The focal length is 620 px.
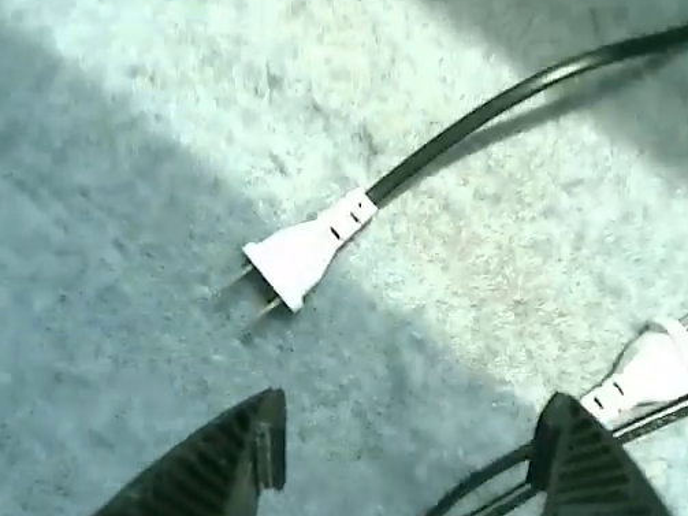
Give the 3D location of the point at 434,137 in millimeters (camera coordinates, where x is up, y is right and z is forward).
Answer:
(36, 27, 188)

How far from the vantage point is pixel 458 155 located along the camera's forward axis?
0.619 ft

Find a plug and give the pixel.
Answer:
(298, 259)

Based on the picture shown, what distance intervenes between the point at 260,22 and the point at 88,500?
152 mm

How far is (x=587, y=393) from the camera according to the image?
18.9 cm

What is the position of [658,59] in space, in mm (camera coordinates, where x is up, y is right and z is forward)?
(60, 95, 192)

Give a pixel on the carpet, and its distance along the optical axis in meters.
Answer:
(30,136), 0.183 meters

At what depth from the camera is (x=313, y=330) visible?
0.609 feet

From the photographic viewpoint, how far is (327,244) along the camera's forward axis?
0.609 feet

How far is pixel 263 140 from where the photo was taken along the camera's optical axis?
0.186 m

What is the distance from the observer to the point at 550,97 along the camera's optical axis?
19.0 centimetres

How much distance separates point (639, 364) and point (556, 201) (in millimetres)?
55

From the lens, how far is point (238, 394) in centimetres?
18.5

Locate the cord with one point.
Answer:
(524,86)

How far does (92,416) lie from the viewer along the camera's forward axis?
0.599 feet

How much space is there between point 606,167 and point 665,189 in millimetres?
19

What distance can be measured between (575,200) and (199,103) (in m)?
0.117
